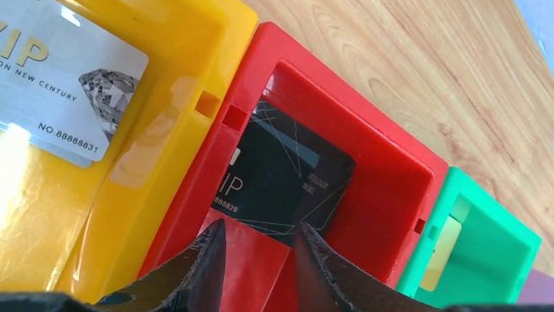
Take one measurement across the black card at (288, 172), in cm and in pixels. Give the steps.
True span ≈ 5.8 cm
Endpoints: (260, 230), (310, 130)
Span in pixels = √((310 - 260)² + (230 - 130)²) = 112 px
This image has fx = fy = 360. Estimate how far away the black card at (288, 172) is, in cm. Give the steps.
Depth = focal length × true span / span in pixels = 360 × 5.8 / 112 = 18.6 cm
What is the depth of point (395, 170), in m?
0.187
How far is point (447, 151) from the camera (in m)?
0.299
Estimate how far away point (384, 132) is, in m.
0.156
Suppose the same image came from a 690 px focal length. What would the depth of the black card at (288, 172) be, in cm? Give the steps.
Depth = focal length × true span / span in pixels = 690 × 5.8 / 112 = 35.7 cm
